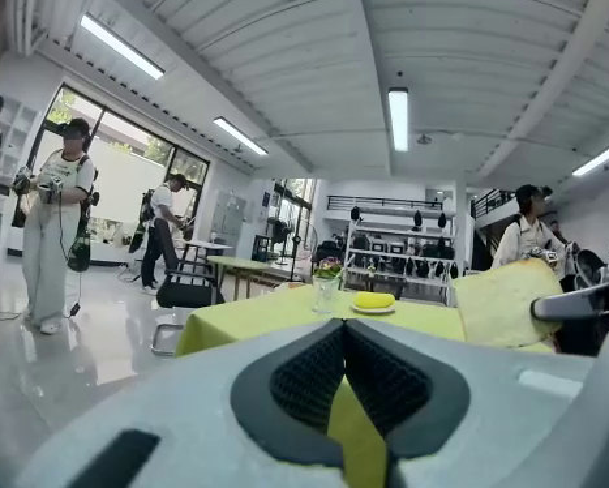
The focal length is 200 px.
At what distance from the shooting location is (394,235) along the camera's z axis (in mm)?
3380

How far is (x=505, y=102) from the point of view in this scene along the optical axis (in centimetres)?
119.1

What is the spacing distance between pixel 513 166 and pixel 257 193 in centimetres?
587.3

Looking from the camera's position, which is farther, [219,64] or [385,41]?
[219,64]

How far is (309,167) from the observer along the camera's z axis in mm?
4373

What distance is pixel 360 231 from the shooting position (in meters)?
3.61

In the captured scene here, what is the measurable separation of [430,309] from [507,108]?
2.76 m

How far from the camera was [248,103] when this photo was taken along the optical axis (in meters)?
2.53

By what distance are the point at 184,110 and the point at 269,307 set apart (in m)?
3.98

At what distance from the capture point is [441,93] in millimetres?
1518

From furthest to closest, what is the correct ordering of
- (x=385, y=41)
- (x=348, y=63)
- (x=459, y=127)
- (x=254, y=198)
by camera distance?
(x=254, y=198)
(x=459, y=127)
(x=348, y=63)
(x=385, y=41)

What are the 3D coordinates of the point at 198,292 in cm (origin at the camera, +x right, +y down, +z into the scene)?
(-89.4, 41.8, 161.6)

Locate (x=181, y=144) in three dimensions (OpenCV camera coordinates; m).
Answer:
(-2.615, -1.969, 3.578)

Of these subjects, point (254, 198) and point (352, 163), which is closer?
point (352, 163)

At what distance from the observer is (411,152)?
2.95 meters

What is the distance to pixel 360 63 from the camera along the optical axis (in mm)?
1499

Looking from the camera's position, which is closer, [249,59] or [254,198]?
[249,59]

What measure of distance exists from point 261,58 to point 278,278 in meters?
3.92

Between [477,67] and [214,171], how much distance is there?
15.958ft

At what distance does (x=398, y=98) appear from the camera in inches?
58.48

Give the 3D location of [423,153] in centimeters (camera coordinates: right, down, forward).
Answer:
(209.9, -163.0, 289.4)

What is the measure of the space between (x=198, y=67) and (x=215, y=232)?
10.439ft

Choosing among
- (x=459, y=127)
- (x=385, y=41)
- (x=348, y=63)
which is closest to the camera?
(x=385, y=41)
